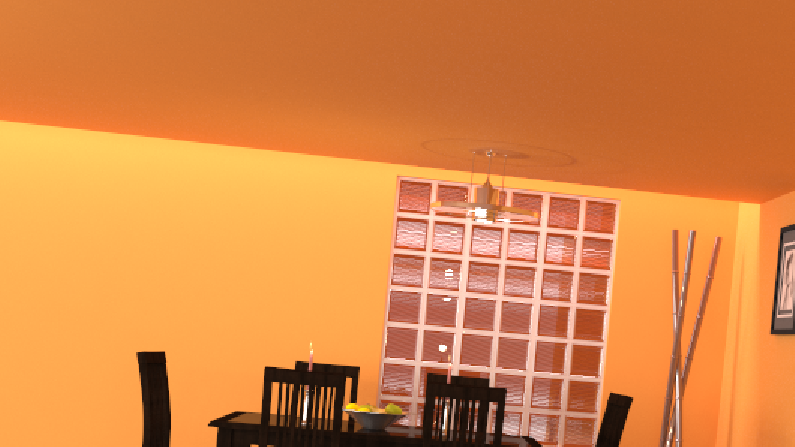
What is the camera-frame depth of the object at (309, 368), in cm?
518.2
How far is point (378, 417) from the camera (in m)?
5.261
